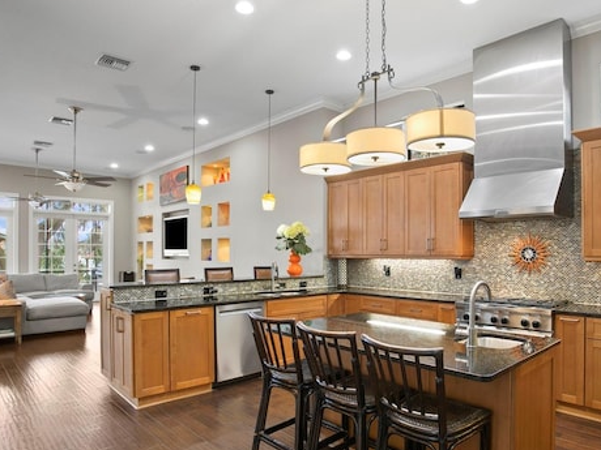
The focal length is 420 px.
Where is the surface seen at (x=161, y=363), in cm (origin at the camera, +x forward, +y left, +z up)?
(394, 127, -128)

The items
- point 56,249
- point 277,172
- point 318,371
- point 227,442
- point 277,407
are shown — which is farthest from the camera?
point 56,249

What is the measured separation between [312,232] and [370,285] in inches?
43.2

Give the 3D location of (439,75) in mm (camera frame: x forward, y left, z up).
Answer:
(4972, -1671, 1786)

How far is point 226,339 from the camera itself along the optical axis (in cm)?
436

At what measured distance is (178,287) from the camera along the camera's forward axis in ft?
15.0

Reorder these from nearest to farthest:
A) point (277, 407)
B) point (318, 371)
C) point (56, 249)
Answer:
point (318, 371) < point (277, 407) < point (56, 249)

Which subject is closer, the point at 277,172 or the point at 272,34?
the point at 272,34

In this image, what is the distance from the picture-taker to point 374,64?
4784 millimetres

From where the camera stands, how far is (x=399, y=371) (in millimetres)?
2428

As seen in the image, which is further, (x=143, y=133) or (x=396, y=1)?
(x=143, y=133)

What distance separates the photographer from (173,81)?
548cm

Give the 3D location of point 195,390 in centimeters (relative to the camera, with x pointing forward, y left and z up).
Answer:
(416, 102, -164)

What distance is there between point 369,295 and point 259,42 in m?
3.09

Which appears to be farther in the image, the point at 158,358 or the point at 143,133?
the point at 143,133

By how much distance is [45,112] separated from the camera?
22.2ft

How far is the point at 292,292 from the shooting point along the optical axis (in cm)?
520

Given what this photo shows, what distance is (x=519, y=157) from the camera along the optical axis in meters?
3.97

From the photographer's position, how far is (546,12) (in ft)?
12.1

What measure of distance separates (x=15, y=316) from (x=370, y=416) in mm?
6572

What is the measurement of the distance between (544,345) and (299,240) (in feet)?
11.3

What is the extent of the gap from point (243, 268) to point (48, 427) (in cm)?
407

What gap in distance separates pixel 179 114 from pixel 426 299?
15.4ft
